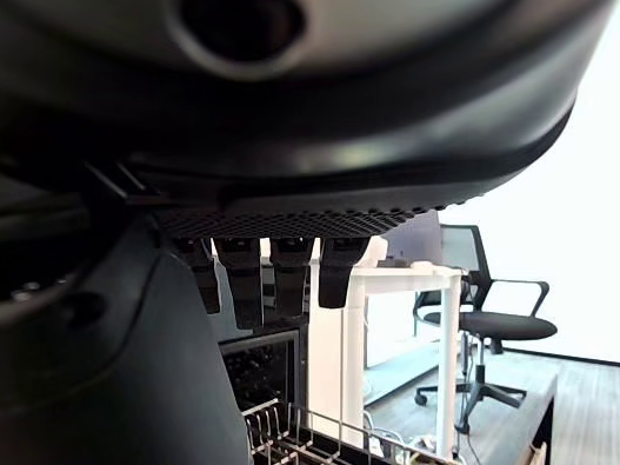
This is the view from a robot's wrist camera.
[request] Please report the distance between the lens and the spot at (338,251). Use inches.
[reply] 6.0 in
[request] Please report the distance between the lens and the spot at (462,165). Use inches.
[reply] 2.7 in
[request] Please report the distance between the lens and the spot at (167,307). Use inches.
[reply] 2.4 in
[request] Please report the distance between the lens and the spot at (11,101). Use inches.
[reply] 1.9 in
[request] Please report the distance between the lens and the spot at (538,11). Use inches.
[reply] 2.0 in
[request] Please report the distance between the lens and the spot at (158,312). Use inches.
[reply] 2.3 in
